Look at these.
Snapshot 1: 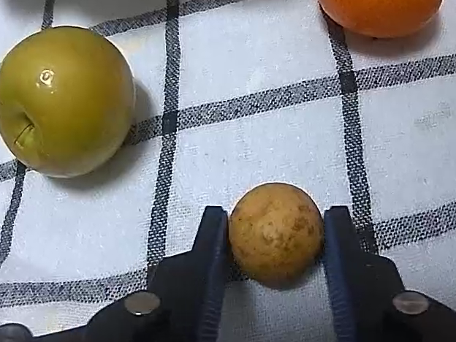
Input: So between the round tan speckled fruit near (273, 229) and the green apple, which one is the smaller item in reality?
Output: the round tan speckled fruit
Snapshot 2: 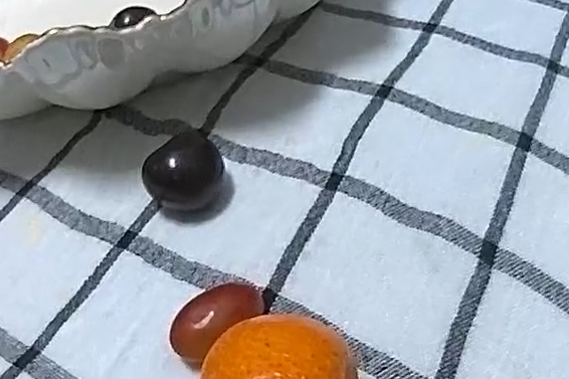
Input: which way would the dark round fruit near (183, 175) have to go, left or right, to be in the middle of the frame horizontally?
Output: right
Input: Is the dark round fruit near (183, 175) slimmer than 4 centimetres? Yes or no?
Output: yes
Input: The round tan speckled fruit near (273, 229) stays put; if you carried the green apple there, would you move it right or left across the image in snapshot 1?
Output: right
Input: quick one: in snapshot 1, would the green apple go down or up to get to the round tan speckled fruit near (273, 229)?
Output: down
